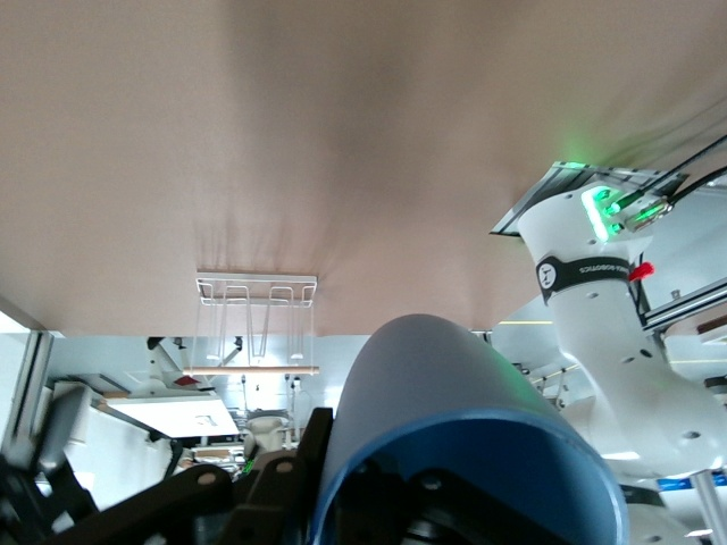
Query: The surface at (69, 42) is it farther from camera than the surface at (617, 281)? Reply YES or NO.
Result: NO
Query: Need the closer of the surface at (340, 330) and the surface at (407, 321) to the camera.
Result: surface at (407, 321)
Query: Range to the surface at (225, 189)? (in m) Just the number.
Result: 0.607
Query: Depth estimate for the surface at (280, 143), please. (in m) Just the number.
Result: 0.532
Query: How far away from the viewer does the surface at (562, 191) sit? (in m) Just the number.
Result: 0.668
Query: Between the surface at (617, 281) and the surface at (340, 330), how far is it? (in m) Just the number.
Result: 0.758
